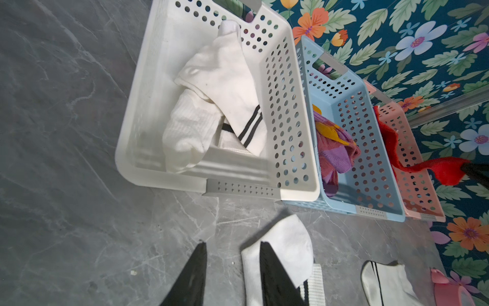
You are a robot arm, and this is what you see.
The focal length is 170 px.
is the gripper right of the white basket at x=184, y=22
Yes
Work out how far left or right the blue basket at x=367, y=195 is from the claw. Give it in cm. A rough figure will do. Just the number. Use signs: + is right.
26
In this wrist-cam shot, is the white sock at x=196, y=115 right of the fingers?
No
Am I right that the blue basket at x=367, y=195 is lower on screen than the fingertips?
No
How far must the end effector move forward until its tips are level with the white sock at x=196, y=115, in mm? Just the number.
149
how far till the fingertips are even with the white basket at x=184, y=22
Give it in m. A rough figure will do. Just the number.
0.29
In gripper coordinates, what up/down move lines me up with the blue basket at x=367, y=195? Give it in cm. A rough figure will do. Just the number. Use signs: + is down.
13
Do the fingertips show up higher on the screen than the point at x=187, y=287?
Yes
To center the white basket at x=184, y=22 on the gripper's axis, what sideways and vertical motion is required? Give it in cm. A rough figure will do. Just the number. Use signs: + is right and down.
(-9, -14)
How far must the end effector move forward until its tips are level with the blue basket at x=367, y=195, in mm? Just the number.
204
